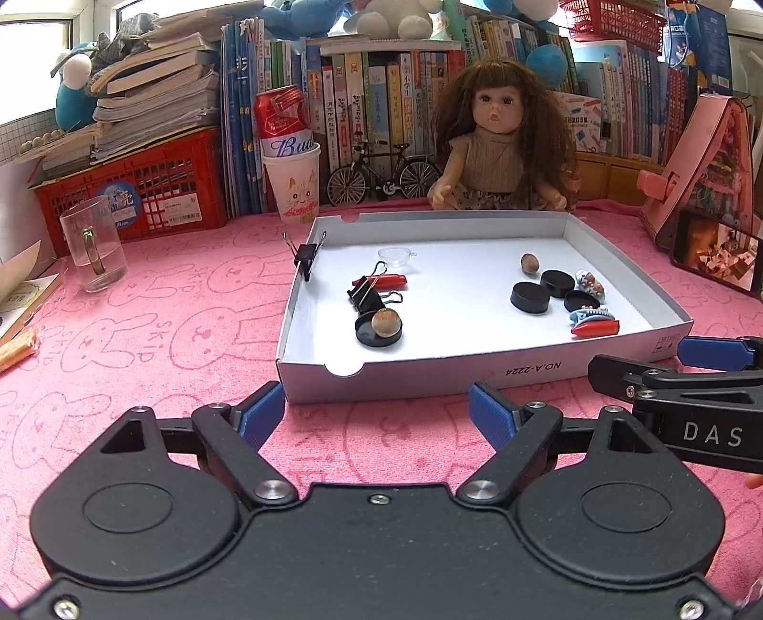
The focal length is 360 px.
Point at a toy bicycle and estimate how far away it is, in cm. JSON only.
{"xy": [382, 179], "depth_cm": 51.0}
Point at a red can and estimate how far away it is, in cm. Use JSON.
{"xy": [283, 115], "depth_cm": 37.1}
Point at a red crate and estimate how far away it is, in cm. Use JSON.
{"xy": [139, 196], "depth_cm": 44.1}
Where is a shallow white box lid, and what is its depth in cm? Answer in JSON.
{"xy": [477, 370], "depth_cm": 19.4}
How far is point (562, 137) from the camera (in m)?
0.377
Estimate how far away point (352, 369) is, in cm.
18.8
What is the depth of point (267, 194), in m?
0.488
